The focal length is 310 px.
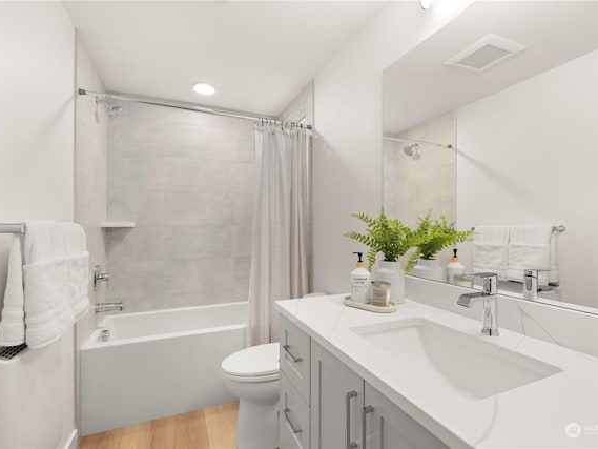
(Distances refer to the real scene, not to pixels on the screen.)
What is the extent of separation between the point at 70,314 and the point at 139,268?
4.94 ft

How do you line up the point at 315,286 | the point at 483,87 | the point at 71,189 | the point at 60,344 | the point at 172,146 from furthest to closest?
the point at 172,146 > the point at 315,286 > the point at 71,189 > the point at 60,344 > the point at 483,87

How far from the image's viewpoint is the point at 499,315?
1.03 metres

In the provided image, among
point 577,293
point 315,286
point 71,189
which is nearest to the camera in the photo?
point 577,293

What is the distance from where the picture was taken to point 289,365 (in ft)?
4.01

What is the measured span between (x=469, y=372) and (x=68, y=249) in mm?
1613

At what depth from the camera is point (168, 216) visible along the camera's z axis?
9.34 ft

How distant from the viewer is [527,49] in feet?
3.26

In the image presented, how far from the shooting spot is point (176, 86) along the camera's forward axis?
2.59 m

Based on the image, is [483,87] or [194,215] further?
[194,215]

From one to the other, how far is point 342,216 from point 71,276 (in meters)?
1.46

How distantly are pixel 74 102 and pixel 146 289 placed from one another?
1570mm

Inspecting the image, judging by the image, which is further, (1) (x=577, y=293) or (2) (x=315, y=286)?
(2) (x=315, y=286)

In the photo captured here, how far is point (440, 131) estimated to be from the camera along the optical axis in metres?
1.33

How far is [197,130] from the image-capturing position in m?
2.95

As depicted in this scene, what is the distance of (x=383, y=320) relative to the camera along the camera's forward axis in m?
1.10

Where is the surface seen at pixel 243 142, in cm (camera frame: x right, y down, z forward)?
(-55, -82, 312)

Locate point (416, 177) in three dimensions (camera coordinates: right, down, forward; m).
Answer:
(0.56, -0.22, 1.47)

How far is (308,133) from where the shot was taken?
246 cm

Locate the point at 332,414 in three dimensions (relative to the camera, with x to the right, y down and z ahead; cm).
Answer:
(10, 55, 89)

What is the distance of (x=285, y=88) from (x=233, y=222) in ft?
4.30

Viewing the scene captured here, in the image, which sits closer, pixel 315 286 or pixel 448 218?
pixel 448 218

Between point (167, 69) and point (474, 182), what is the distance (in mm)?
2214
